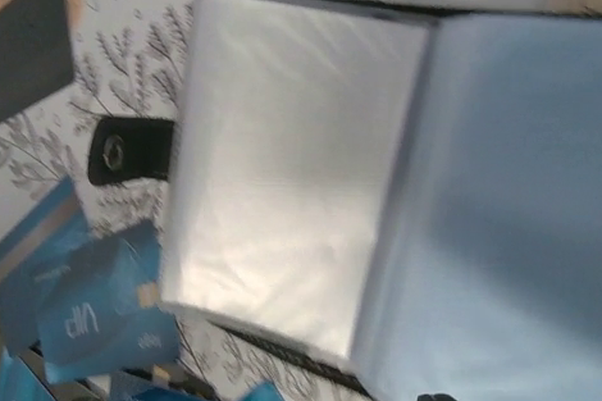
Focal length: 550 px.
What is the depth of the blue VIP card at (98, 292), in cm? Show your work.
Real size ≈ 5.2 cm
Edge pixels: (88, 245), (115, 369)
Size in pixels = √((115 − 88)² + (369 − 245)²) = 127 px
Distance from the camera = focal length × real size ÷ size in pixels = 550 × 5.2 ÷ 127 = 22.5 cm
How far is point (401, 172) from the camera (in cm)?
13.9
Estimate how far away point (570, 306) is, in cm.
11.4
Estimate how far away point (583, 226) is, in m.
0.11
